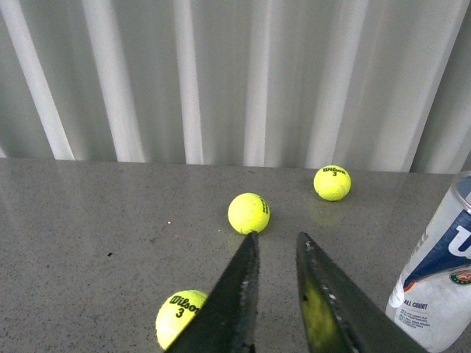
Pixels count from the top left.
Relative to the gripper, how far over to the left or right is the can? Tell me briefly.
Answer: Probably 18.6 cm right.
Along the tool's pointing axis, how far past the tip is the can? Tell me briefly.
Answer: It's 13.0 cm.
